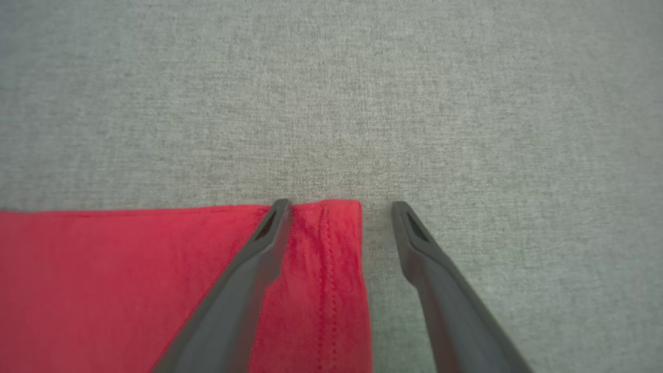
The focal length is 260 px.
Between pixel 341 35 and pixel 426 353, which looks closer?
pixel 426 353

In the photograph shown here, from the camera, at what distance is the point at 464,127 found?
11.1 centimetres

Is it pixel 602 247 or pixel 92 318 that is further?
pixel 602 247

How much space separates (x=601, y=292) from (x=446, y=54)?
4.92 inches

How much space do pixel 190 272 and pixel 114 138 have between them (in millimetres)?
61

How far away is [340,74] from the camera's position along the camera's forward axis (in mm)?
112

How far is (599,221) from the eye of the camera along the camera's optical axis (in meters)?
0.11

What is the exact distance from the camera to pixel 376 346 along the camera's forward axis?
9.0cm

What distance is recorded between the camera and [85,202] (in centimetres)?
9.1

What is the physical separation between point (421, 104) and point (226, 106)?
0.274ft

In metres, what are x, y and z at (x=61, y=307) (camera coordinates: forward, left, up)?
(0.081, 0.091, -0.042)

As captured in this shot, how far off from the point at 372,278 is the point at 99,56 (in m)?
0.15

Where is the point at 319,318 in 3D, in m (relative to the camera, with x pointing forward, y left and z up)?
(0.088, 0.004, -0.047)

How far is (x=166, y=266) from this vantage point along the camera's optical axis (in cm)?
8.8

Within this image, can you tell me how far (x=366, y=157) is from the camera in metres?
0.10

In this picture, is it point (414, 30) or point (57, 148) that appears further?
point (414, 30)

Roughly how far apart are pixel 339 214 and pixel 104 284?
8.5 centimetres

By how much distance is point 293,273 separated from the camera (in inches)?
3.60

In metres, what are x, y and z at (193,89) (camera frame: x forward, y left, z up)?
(0.105, 0.057, 0.039)

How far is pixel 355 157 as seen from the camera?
0.340ft

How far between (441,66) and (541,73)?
54mm
